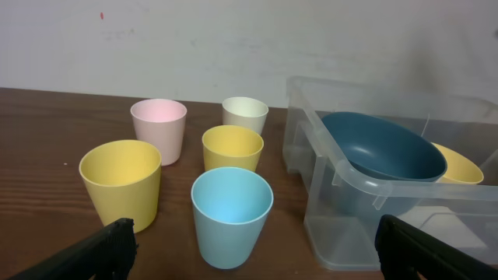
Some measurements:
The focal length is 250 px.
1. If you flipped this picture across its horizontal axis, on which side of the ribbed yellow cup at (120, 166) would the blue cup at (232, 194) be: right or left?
right
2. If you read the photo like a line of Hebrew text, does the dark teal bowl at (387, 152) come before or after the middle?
before
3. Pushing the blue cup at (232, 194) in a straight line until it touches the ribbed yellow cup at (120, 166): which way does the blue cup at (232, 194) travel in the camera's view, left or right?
left
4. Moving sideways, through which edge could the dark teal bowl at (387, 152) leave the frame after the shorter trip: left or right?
right
